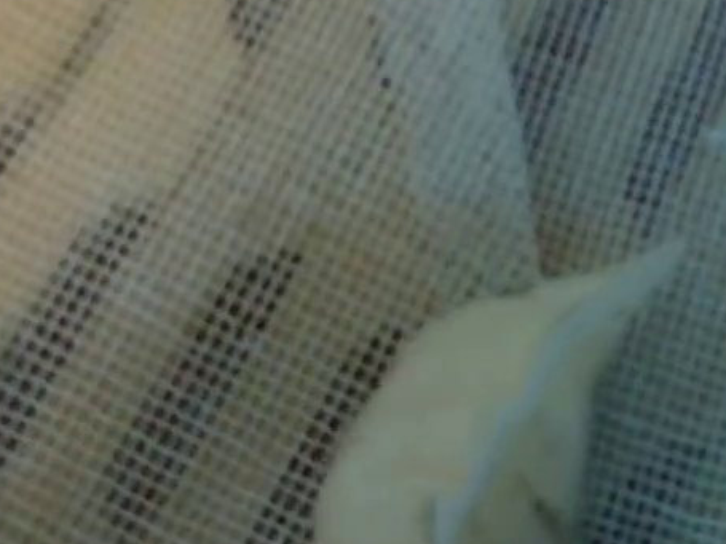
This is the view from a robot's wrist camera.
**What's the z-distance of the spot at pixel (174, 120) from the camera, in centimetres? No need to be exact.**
Looks like 13 centimetres.

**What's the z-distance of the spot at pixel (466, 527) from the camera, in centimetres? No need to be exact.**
11 centimetres or so.

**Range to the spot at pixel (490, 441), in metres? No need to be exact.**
The camera is 0.11 metres from the spot at pixel (490, 441).

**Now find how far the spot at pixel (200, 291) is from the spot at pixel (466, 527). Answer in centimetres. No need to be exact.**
Roughly 4 centimetres.

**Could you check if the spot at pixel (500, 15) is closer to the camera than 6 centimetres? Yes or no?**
no

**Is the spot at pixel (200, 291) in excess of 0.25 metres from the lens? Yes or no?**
no

